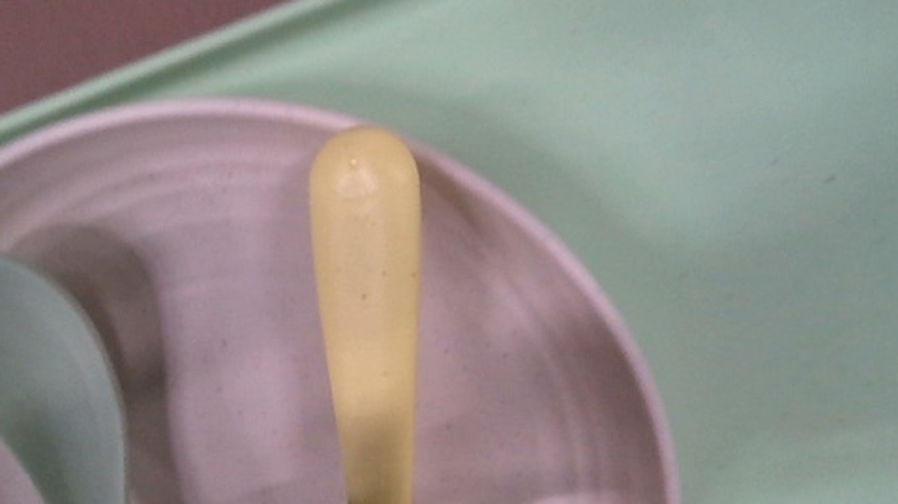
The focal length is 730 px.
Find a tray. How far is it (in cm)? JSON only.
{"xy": [733, 62], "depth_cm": 16.4}
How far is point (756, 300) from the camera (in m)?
0.176
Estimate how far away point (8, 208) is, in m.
0.162
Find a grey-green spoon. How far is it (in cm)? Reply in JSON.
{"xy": [8, 334], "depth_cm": 16.5}
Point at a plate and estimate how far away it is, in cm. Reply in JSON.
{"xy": [164, 208], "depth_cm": 16.9}
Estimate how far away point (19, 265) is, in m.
0.163
